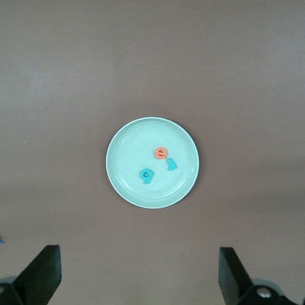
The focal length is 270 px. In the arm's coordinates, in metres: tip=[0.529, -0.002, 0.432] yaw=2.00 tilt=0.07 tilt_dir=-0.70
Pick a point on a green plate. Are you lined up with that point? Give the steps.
Green plate: at (172, 188)
Going straight down, the gripper lands at: (166, 153)
Offset right in the image ≈ 0.013 m
Offset up in the image ≈ -0.080 m
Image right, in the arm's axes = (cos(yaw), sin(yaw)) = (cos(2.00), sin(2.00)) = (-0.416, 0.909)
Image up, in the arm's axes = (-sin(yaw), cos(yaw)) = (-0.909, -0.416)
Move = offset right × image right + offset up × image up = 0.013 × (-0.416, 0.909) + (-0.080) × (-0.909, -0.416) = (0.067, 0.045) m
Goal = tip + move = (0.529, -0.002) + (0.067, 0.045) = (0.596, 0.043) m
Distance to move = √(0.067² + 0.045²) = 0.081 m
Lined up (within 0.02 m)? 0.081 ≥ 0.02, so no
